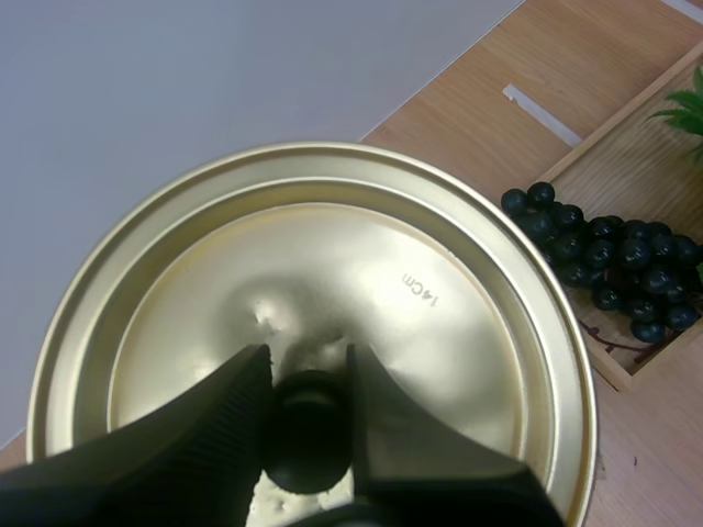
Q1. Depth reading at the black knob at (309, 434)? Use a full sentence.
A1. Measured from the camera, the black knob at (309, 434) is 114 millimeters away.

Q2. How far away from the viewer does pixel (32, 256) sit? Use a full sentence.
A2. Measured from the camera, pixel (32, 256) is 383 millimeters away.

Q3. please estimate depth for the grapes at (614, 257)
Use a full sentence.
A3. The range from the camera to the grapes at (614, 257) is 297 millimeters.

